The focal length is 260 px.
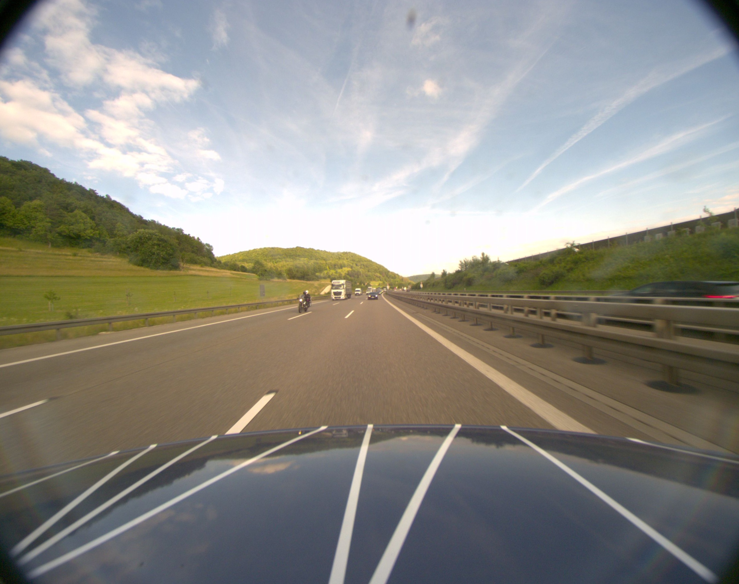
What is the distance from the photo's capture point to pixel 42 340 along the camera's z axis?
10.8m

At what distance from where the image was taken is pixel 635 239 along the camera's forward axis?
116 ft

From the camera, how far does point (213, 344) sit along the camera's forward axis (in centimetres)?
899

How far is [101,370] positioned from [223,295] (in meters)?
72.2

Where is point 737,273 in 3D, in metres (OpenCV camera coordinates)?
(27.35, -1.59, 19.38)

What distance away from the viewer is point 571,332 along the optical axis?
8350 millimetres

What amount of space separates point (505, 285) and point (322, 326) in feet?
166

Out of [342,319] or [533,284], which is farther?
[533,284]

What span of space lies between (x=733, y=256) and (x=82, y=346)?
132 feet

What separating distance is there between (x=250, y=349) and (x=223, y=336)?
375 centimetres

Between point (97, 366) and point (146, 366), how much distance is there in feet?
4.45

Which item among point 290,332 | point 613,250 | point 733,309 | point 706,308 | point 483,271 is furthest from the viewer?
point 483,271

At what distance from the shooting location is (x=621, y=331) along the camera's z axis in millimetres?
5477

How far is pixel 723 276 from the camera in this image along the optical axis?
66.1ft

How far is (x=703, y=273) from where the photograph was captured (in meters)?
21.7

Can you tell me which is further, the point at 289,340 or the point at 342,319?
the point at 342,319

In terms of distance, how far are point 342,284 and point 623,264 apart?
132ft

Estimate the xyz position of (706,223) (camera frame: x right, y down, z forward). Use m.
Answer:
(35.48, -7.60, 27.46)

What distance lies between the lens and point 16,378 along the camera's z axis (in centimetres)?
571

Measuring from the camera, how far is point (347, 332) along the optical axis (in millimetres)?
10734

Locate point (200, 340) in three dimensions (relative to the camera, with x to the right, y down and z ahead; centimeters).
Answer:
(-649, 175, 986)

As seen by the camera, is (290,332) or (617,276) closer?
(290,332)

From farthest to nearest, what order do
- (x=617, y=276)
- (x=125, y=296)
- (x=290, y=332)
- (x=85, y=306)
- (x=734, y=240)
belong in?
(x=125, y=296), (x=85, y=306), (x=617, y=276), (x=734, y=240), (x=290, y=332)
